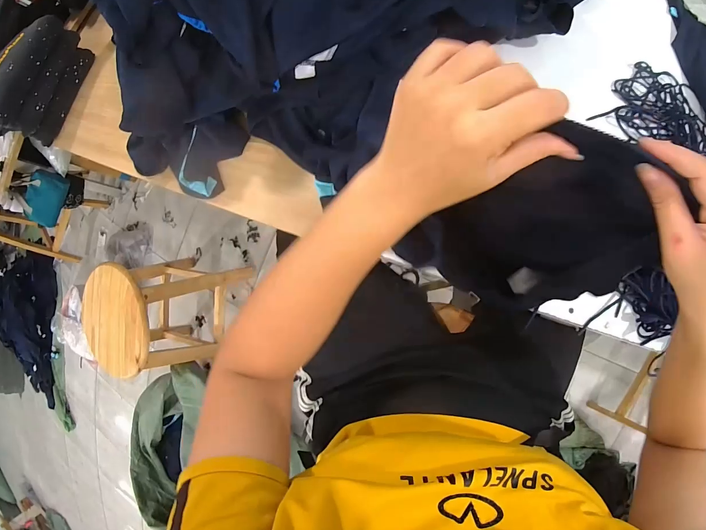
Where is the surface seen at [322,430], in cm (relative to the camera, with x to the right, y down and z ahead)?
(-4.6, 20.6, 41.3)

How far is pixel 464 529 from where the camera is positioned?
193 mm

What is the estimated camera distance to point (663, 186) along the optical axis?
0.476 ft

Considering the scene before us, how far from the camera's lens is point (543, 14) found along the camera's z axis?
0.348 meters

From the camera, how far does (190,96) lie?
0.423 m

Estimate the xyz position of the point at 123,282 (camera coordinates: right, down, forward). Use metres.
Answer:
(-0.580, 0.042, 0.747)

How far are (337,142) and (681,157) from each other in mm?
370

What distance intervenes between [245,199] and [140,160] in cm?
22.1

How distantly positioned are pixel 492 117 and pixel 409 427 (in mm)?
313

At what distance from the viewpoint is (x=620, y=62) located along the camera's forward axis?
0.402 meters

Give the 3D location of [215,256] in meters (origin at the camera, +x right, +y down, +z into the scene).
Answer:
(-0.557, -0.032, 1.351)

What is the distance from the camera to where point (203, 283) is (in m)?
1.057

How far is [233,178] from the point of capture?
51.6cm

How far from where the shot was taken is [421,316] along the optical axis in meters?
0.557

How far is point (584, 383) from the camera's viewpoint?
1093 millimetres
